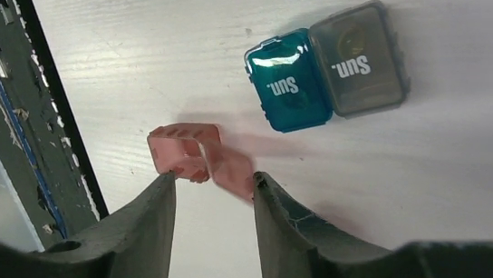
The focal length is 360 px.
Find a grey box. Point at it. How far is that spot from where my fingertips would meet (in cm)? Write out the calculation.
Where the fingertips would meet: pixel (214, 178), depth ≈ 14.9 cm
Grey box: pixel (355, 42), depth ≈ 12.6 cm
Forward = object depth - fingertip depth = 12.6 - 14.9 = -2.3 cm
Right of the fingertips ≈ 5.1 cm
Down from the fingertips ≈ -5.1 cm
Straight-line distance = √(forward² + right² + down²) = √((-2.3)² + 5.1² + (-5.1)²) = 7.6 cm
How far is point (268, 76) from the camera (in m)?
0.147
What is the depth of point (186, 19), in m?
0.180
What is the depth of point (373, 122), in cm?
15.8
